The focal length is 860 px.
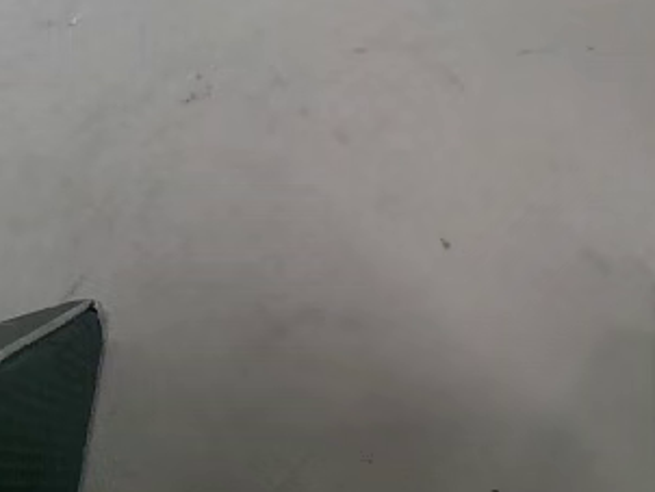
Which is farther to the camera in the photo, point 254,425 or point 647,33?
point 647,33

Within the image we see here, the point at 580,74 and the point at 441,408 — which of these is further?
the point at 580,74

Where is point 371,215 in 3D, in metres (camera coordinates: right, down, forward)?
(0.006, -0.004, 0.116)

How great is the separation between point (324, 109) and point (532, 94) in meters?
0.031

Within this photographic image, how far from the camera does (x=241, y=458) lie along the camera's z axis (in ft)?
0.312

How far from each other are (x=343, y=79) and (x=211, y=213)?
3.2 centimetres

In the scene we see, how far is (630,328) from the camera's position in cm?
10.4

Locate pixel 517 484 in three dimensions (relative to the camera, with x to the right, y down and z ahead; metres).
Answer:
(0.021, 0.026, 0.093)

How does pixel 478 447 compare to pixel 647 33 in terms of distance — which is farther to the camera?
pixel 647 33

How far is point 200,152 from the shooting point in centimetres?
12.4

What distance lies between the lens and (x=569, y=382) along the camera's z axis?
10.1 cm

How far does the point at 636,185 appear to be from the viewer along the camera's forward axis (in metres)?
0.117

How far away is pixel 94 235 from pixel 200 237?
0.014 metres

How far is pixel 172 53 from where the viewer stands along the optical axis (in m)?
0.137

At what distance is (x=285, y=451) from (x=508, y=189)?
47 mm

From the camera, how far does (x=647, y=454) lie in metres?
0.095

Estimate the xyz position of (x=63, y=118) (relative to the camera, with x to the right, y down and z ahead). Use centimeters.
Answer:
(-3.9, -1.9, 12.8)

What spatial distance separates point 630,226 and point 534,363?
0.081ft

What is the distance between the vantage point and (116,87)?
0.132 meters

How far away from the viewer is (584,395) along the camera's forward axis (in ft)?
0.327
